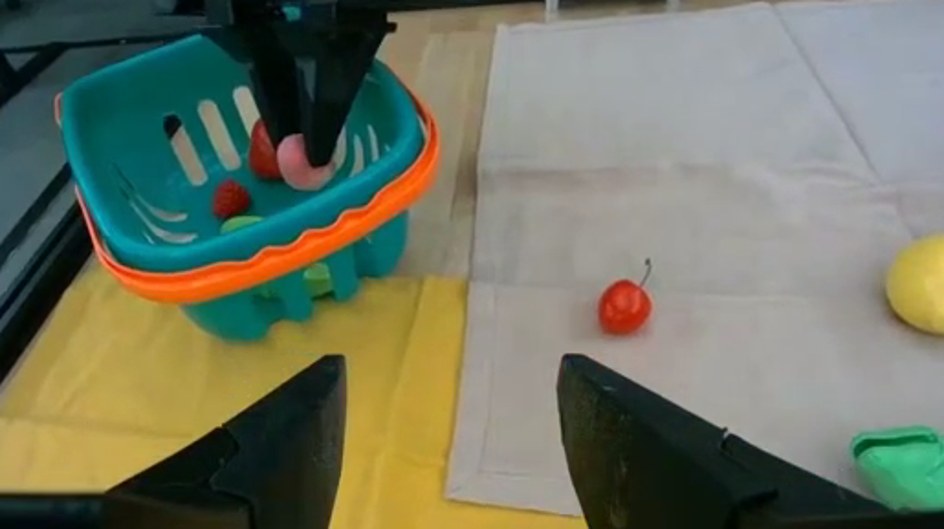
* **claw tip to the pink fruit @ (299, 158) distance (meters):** 0.232
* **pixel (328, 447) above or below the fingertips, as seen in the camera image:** below
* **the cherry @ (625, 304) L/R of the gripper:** right
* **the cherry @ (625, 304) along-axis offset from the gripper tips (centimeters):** 16.3
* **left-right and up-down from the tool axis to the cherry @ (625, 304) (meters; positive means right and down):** (0.094, 0.052)
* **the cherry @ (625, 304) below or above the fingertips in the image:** above
